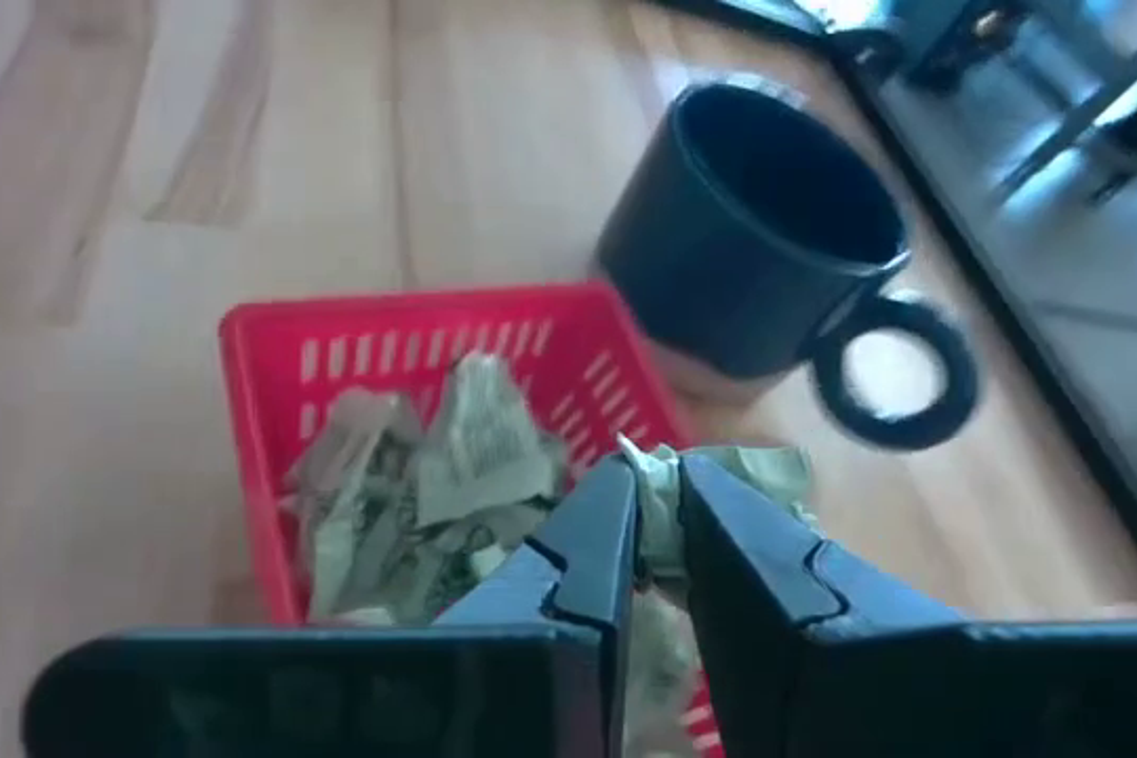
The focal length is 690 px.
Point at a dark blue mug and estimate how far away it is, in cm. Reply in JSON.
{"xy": [767, 234], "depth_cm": 22.2}
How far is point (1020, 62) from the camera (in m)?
3.064
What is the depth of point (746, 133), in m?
0.286
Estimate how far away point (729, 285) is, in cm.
23.9
